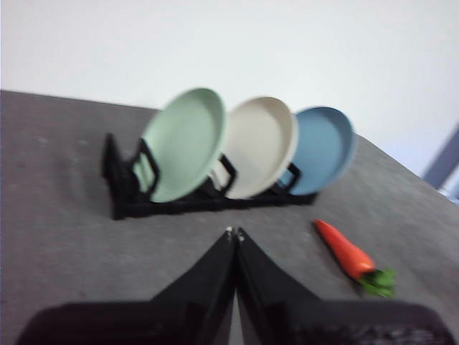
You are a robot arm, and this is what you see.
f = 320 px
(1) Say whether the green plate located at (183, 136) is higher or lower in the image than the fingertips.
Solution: higher
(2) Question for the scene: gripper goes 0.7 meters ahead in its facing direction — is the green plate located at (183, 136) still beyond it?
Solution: no
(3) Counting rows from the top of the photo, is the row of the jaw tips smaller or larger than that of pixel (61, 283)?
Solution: smaller
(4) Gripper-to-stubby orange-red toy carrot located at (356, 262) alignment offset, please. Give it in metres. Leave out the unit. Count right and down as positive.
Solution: [0.186, 0.233]
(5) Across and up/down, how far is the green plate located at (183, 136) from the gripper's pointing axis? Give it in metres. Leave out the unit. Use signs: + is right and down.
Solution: [-0.087, 0.064]
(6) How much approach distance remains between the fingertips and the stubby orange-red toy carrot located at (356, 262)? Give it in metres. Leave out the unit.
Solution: 0.307
